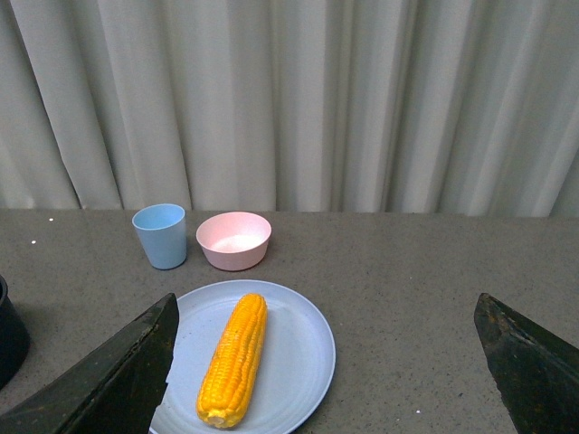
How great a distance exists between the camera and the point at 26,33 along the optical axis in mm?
539

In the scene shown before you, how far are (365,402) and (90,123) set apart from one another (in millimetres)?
620

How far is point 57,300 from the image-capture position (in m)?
0.504

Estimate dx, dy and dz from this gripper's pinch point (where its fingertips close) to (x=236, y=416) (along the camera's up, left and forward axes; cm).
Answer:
(-15.4, 5.6, 22.3)

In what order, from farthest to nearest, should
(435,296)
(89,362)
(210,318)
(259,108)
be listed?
(259,108) → (435,296) → (210,318) → (89,362)

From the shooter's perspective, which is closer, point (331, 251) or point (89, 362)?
point (89, 362)

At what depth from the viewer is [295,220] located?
2.279 ft

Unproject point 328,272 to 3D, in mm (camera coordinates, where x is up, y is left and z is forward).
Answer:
(-78, -59, 551)

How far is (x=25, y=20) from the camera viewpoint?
0.528 m

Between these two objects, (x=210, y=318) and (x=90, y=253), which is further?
(x=90, y=253)

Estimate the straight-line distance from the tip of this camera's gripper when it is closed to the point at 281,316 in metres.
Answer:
0.375

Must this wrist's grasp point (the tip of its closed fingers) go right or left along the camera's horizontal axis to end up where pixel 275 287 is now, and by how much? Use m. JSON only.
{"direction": "left", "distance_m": 0.027}

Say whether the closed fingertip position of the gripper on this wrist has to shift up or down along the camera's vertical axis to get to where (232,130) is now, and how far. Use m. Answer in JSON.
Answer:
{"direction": "up", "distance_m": 0.182}

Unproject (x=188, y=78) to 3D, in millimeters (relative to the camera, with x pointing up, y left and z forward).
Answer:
(241, 170, 602)

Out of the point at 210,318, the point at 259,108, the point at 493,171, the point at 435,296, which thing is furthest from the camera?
the point at 493,171

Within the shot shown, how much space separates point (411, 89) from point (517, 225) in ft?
1.069

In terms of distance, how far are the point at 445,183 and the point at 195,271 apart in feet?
1.673

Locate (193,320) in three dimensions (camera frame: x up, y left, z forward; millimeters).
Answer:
(-126, 123, 457)

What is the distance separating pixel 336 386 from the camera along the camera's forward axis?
0.385 m

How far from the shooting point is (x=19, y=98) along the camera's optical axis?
1.985 ft

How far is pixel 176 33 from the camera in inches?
22.47

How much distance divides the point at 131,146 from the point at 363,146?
419 mm

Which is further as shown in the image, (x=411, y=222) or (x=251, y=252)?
(x=411, y=222)

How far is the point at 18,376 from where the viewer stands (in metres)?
0.399

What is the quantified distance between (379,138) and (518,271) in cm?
31.4

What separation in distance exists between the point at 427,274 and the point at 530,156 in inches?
13.40

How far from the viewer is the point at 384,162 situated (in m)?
0.679
